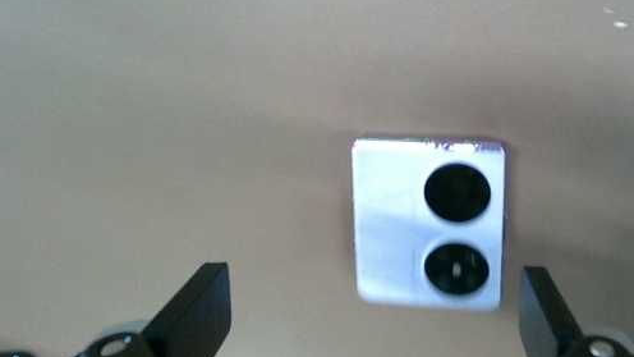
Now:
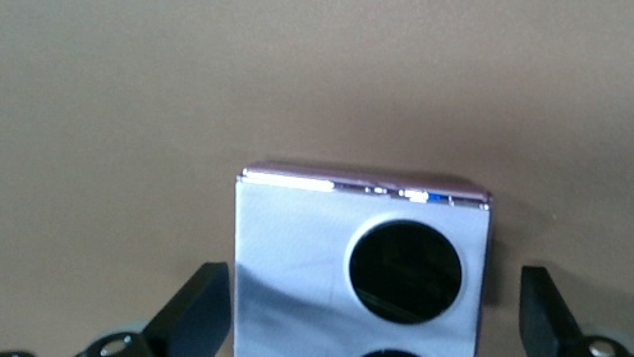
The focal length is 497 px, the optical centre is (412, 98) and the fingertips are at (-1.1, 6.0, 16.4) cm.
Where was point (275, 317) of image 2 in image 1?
[380, 227]
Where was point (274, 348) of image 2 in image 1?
[381, 247]
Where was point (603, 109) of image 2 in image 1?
[571, 87]
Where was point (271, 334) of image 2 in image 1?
[378, 238]
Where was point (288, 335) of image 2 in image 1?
[389, 238]
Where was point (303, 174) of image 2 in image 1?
[392, 140]
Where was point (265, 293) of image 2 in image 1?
[373, 213]
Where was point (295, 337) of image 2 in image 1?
[393, 238]
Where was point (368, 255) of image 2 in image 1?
[435, 184]
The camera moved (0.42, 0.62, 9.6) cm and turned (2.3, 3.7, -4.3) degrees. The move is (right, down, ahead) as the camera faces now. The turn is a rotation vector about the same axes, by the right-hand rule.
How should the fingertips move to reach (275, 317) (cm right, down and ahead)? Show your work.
Same point in image 1: (380, 227)
Lens distortion: small
With the camera's turn undone = (380, 227) rotated by (-2.3, -3.7, 4.3) degrees = (337, 245)
Shift in y = 245 − 317 = -72 px
Pixels from centre = 245 − 98 = 147 px
Depth = (focal length × move down − pixels from centre × move ahead) / shift = (497 × 0.62 − 147 × 9.6) / (-72) = (308.14 − 1411.2) / (-72) = -1103.06 / (-72) = 15.3 cm
Right of the camera = (x − centre x) × depth / focal length = (275 − 412) × 15.3 / 497 = -4.2 cm
Down from the camera = (y − centre y) × depth / focal length = (317 − 98) × 15.3 / 497 = 6.7 cm
From the fingertips = (right, down, depth) − fingertips = (-4.2, 6.7, 15.3) − (-1.1, 6.0, 16.4) = (-3.1, 0.7, -1.1) cm
Between the fingers? maybe
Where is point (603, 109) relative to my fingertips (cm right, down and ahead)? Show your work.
Same point in image 1: (571, 87)
Lens distortion: small
With the camera's turn undone = (571, 87) rotated by (-2.3, -3.7, 4.3) degrees = (536, 118)
Shift in x = 536 − 603 = -67 px
Pixels from centre = 536 − 412 = 124 px
Depth = (focal length × move right − pixels from centre × move ahead) / shift = (497 × 0.42 − 124 × 9.6) / (-67) = (208.74 − 1190.4) / (-67) = -981.66 / (-67) = 14.7 cm
Right of the camera = (x − centre x) × depth / focal length = (603 − 412) × 14.7 / 497 = 5.6 cm
Down from the camera = (y − centre y) × depth / focal length = (109 − 98) × 14.7 / 497 = 0.3 cm
From the fingertips = (right, down, depth) − fingertips = (5.6, 0.3, 14.7) − (-1.1, 6.0, 16.4) = (6.7, -5.7, -1.7) cm
Between the fingers? no
